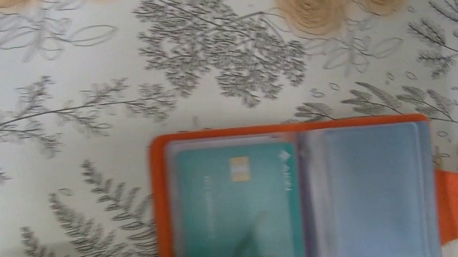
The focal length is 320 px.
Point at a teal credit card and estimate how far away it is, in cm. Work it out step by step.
Pixel: (233, 242)
Edges: (175, 249), (303, 237)
Apparent size = sqrt((303 - 175)^2 + (249 - 237)^2) = 129 px
Physical size ≈ 5.8 cm
Distance from the camera = focal length * physical size / apparent size = 320 * 5.8 / 129 = 14.4 cm
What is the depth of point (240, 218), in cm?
14.2
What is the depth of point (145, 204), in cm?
14.6
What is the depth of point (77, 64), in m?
0.141
